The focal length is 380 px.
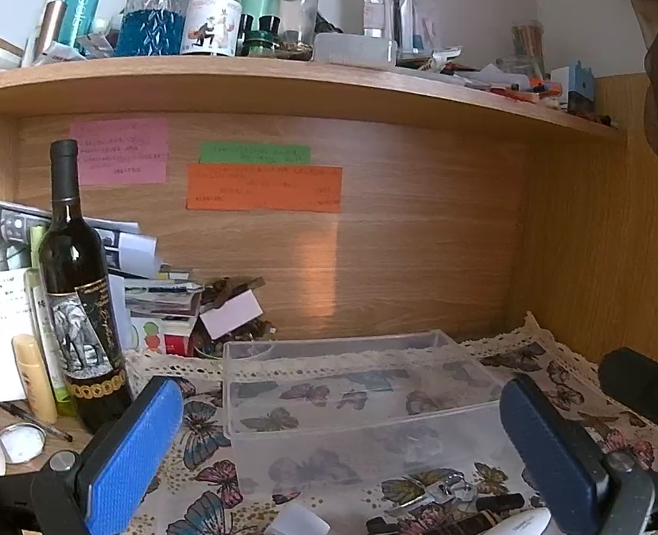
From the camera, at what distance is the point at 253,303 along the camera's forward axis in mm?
452

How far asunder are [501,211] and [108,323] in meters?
0.576

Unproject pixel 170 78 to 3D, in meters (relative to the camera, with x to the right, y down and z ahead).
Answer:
(-0.127, -0.150, 0.261)

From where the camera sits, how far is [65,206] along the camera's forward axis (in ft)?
0.916

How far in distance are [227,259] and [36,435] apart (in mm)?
332

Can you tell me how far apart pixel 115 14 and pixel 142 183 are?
0.819ft

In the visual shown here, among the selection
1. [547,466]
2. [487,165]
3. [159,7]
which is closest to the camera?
[547,466]

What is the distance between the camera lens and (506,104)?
0.310 m

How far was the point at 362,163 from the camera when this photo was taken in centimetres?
51.1

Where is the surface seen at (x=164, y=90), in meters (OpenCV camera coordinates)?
(-0.151, -0.161, 0.302)

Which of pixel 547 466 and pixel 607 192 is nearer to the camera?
pixel 547 466

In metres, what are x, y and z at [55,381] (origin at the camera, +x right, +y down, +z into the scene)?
(-0.296, 0.121, 0.324)

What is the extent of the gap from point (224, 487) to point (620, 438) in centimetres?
41.0

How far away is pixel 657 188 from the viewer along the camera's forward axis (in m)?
0.319

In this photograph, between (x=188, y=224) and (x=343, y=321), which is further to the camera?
(x=343, y=321)

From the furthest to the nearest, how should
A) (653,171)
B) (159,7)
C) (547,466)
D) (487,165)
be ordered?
(487,165) > (653,171) > (159,7) > (547,466)

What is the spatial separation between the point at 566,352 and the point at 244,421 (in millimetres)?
437

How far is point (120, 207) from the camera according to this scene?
445mm

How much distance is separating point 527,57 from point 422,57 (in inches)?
10.17

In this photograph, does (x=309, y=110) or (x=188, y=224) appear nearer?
(x=309, y=110)

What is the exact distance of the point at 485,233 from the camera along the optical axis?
22.94 inches

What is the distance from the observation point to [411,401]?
1.381 ft

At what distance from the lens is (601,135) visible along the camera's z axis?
13.77 inches
